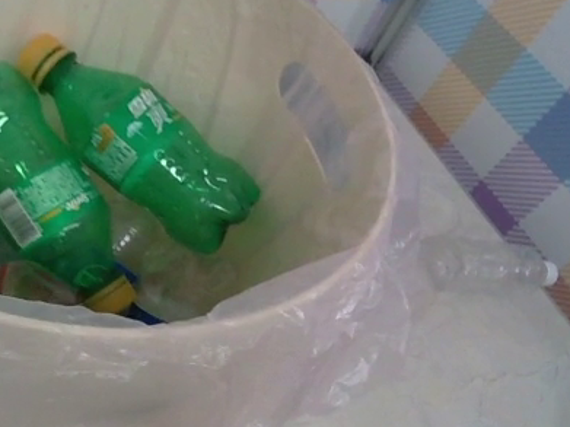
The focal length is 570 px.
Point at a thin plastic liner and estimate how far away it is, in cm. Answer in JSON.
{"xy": [88, 413], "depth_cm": 14.9}
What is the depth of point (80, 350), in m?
0.14
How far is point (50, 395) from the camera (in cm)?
14.5
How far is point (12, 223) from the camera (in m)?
0.32
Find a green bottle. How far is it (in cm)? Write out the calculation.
Location: (140, 145)
Endpoints: (29, 43), (230, 225)
Size in pixels = √((230 - 29)² + (225 - 43)²) = 271 px
Physical size ≈ 16.1 cm
Depth = focal length · physical size / size in pixels = 570 · 16.1 / 271 = 33.9 cm
